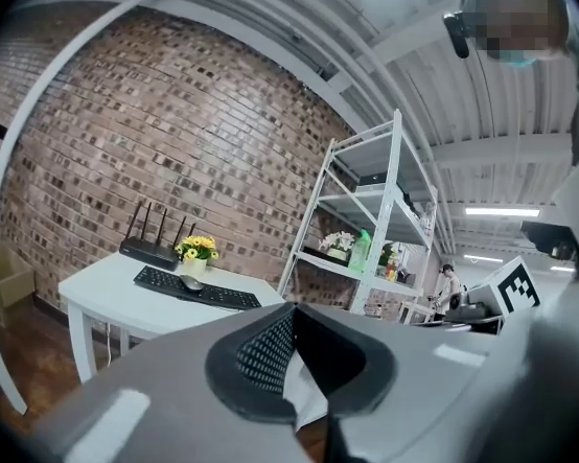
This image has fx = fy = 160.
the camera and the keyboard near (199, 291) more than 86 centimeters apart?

no

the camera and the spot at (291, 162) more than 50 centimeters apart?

yes

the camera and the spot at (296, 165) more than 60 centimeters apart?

yes

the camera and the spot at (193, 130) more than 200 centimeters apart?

no

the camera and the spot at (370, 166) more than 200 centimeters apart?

no

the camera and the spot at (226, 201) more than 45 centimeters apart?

yes

